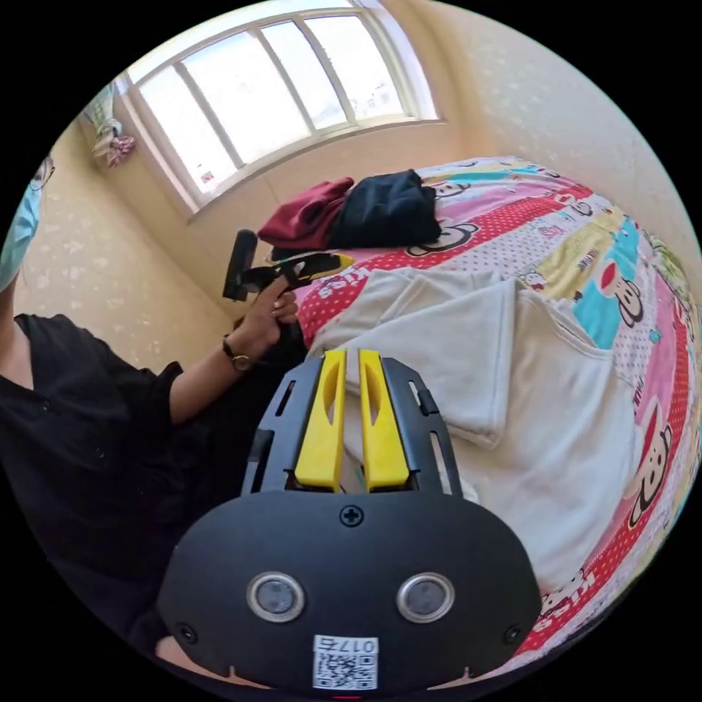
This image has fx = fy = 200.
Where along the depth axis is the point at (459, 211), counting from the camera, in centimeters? The estimated depth of the point at (459, 211) from the camera is 47 centimeters.
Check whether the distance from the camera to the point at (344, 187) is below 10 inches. No.
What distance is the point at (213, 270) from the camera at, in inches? The distance from the camera to the point at (213, 270) is 47 inches.
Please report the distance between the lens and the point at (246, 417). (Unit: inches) The camera is separated from the point at (246, 417) by 14 inches.
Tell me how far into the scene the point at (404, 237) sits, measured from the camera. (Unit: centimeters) The camera sees the point at (404, 237) at a depth of 43 centimeters.
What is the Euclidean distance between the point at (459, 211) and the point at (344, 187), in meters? Straight-line distance, the point at (459, 211) to the point at (344, 187): 0.36 meters.
